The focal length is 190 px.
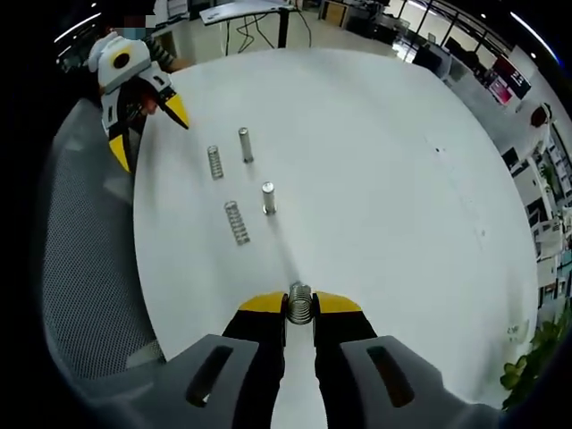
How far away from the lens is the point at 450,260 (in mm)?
225

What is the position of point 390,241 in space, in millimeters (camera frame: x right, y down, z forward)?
(130, 40, 229)

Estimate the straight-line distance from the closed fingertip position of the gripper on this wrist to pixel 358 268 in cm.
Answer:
11.5

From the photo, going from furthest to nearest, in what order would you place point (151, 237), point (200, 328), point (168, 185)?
point (168, 185)
point (151, 237)
point (200, 328)

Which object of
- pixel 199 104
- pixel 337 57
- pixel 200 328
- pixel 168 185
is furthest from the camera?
pixel 337 57

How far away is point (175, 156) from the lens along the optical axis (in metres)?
0.251

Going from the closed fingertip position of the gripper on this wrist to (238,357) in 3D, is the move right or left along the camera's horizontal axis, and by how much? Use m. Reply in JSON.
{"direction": "left", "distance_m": 0.022}

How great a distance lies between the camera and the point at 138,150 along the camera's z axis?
10.03 inches

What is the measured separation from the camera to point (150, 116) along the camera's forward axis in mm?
287

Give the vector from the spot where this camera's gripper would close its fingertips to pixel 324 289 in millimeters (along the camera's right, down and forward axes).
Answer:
(32, 26, 75)

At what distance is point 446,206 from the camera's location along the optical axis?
0.263 metres

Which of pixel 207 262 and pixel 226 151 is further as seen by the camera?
pixel 226 151

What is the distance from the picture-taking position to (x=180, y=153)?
25.4 cm

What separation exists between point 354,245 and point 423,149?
0.272 m

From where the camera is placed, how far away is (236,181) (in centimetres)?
24.2

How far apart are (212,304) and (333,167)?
0.240m

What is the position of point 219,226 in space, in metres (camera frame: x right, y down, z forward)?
(-0.090, 0.018, 0.218)

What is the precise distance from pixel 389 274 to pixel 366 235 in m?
0.061

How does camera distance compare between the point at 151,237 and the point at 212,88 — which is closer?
the point at 151,237

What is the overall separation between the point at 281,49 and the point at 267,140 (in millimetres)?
420

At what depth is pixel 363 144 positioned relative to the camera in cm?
29.0

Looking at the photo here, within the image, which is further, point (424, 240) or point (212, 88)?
point (212, 88)

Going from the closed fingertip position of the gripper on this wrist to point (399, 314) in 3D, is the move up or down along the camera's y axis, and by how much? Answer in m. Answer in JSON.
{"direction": "down", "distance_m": 0.072}

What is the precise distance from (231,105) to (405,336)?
468mm

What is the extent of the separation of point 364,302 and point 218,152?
0.285m

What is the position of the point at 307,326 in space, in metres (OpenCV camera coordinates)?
(0.015, 0.128, 0.183)

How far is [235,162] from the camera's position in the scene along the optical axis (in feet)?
0.834
